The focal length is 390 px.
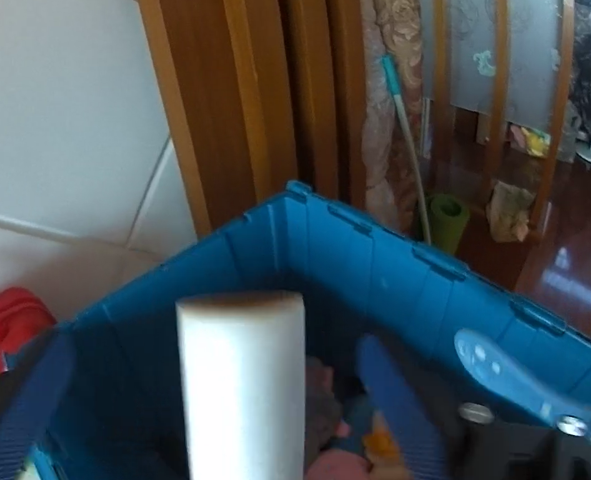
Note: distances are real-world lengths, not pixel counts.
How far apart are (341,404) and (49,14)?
0.710 m

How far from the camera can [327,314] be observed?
0.544 meters

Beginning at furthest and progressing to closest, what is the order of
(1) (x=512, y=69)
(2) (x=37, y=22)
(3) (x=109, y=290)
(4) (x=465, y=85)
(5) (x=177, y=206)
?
(4) (x=465, y=85) > (1) (x=512, y=69) > (5) (x=177, y=206) > (3) (x=109, y=290) > (2) (x=37, y=22)

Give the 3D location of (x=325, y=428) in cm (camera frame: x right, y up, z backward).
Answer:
(4.8, -24.4, -46.2)

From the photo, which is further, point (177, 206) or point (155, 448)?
point (177, 206)

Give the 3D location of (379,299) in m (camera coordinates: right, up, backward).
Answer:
(0.103, -0.071, -0.457)

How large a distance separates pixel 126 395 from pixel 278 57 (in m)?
0.572

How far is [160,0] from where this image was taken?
1.439 ft

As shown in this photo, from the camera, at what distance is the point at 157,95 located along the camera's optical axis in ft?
2.035

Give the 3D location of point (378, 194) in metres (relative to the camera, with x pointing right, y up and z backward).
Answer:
(0.248, 0.130, -1.123)

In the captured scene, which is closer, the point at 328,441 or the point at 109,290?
the point at 328,441

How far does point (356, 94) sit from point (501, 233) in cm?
75.2

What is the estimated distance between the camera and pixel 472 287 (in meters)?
0.353

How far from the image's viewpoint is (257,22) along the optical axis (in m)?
0.539

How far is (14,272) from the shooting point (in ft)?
1.681

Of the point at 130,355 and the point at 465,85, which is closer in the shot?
the point at 130,355

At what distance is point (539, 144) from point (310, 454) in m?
3.055

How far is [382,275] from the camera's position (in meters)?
0.438

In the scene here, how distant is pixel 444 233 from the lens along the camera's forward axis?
1.275m

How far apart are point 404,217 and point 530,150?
2140 mm

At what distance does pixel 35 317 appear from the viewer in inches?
17.29

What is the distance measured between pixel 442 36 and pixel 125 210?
42.81 inches

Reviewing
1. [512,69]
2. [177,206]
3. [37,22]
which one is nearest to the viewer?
[37,22]
